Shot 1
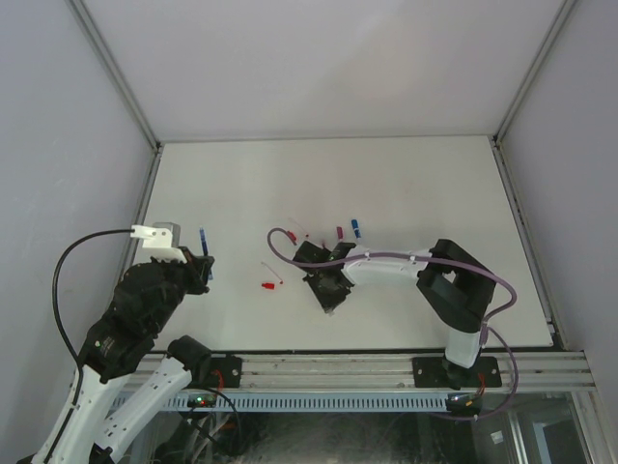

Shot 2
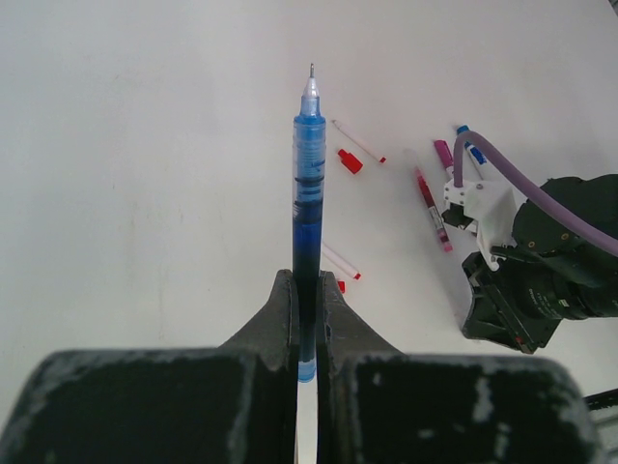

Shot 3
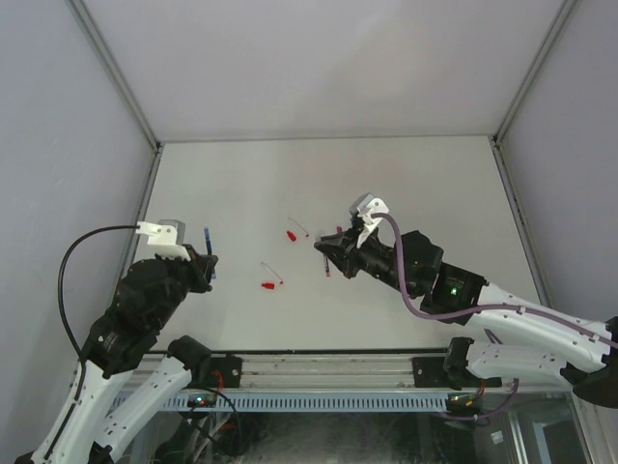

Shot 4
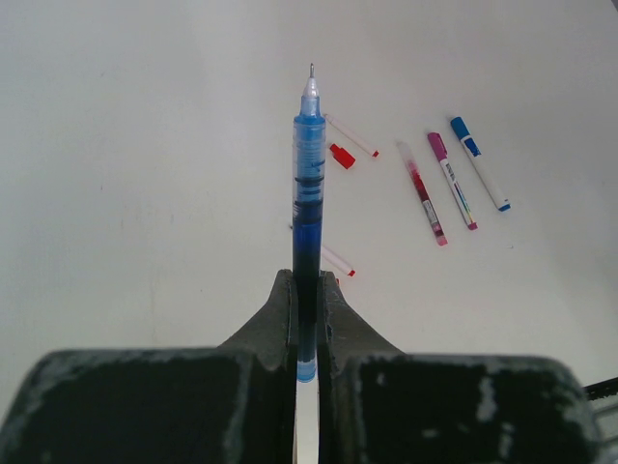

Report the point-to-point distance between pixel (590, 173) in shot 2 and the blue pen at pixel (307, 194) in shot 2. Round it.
About 62 centimeters apart.

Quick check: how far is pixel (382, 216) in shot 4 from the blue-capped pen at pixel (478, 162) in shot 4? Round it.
approx 17 centimeters

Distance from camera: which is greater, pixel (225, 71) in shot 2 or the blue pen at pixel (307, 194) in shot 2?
Farther: pixel (225, 71) in shot 2

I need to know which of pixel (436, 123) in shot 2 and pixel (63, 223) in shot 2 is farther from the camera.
Probably pixel (436, 123) in shot 2.

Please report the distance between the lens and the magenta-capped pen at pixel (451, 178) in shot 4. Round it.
49 centimeters or so.

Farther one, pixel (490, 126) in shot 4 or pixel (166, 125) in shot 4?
Pixel (490, 126) in shot 4.

